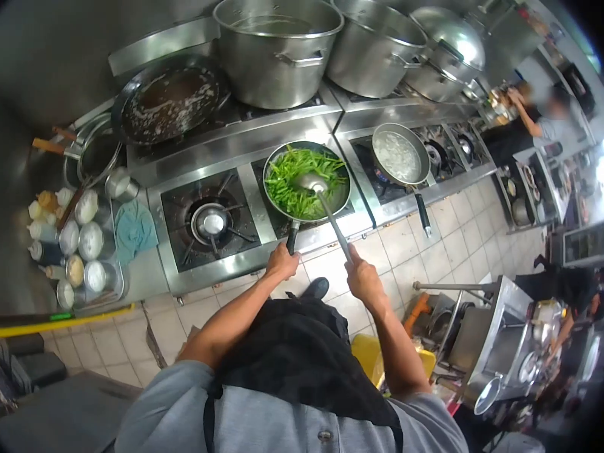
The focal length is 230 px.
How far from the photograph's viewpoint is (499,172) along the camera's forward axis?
70.24 inches

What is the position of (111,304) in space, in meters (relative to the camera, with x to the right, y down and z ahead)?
(-0.695, 0.293, 0.609)

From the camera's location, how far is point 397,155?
34.64 inches

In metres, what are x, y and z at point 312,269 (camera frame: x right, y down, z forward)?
(0.070, 0.280, 1.510)

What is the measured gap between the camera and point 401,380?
0.357m

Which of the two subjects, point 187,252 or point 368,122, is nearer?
point 187,252

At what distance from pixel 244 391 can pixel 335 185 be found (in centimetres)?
69.7

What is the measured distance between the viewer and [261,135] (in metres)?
0.843

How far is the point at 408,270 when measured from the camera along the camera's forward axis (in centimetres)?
160.6

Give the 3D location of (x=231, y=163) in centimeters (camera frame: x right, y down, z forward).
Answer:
(-25.6, -23.3, 80.5)

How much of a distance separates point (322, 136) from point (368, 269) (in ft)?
1.981

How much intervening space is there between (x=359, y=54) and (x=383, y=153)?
0.408m

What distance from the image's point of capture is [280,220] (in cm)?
79.1

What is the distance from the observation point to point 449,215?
1.779 meters

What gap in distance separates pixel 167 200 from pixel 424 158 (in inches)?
42.36

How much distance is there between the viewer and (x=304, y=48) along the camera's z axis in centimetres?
47.6

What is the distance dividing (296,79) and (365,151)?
1.336ft

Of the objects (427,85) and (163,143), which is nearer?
(163,143)

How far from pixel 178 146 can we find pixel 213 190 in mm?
209

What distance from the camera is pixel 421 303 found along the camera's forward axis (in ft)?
4.540
